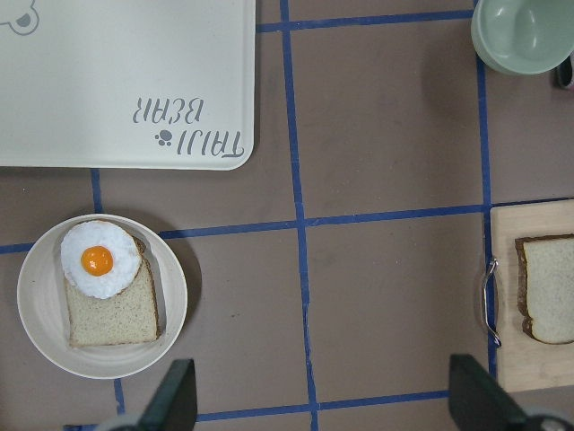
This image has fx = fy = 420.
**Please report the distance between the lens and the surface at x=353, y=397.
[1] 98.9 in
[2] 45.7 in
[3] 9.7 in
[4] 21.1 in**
[4] 21.1 in

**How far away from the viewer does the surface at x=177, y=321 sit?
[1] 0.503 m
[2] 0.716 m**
[1] 0.503 m

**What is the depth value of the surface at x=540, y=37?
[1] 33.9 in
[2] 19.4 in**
[2] 19.4 in

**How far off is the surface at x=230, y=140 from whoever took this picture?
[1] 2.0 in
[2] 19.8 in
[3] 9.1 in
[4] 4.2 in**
[2] 19.8 in

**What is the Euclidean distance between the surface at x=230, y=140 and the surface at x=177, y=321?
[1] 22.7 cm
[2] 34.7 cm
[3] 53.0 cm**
[1] 22.7 cm

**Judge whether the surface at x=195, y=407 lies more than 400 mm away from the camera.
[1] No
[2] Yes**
[1] No

